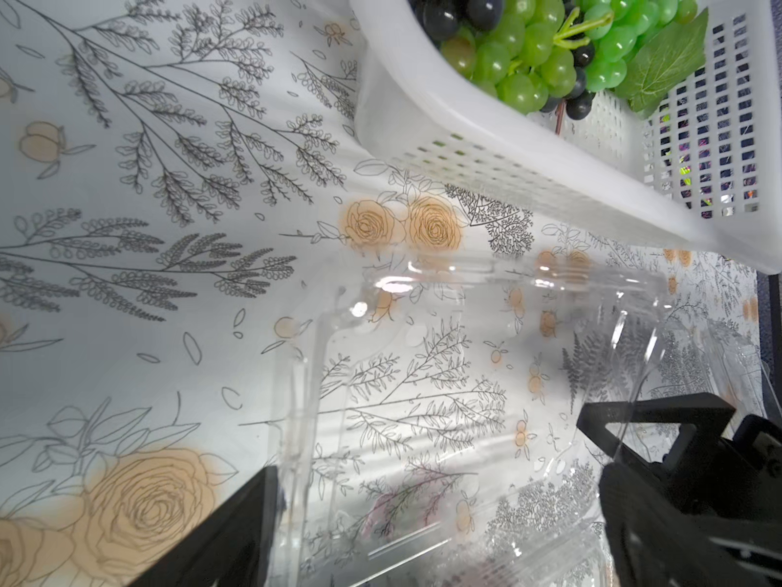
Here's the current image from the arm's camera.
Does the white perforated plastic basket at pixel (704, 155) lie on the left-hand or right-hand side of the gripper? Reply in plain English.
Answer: Right.
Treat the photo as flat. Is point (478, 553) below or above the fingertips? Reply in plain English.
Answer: Point (478, 553) appears below the fingertips in the photo.
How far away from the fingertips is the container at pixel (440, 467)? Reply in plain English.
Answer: It's 108mm.
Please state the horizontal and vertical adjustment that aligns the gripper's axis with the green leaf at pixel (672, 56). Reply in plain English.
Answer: It's 187mm to the right and 126mm up in the gripper's frame.
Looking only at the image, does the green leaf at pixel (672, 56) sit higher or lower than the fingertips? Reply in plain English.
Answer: The green leaf at pixel (672, 56) is higher in the image.
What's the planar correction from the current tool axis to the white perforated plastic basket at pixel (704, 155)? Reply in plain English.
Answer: Go 234mm to the right and 57mm up.
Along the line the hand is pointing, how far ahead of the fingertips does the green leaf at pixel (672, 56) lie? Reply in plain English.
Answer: It's 251mm.
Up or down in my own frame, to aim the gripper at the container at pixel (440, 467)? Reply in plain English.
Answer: In the gripper's frame, the vertical direction toward the container at pixel (440, 467) is down.
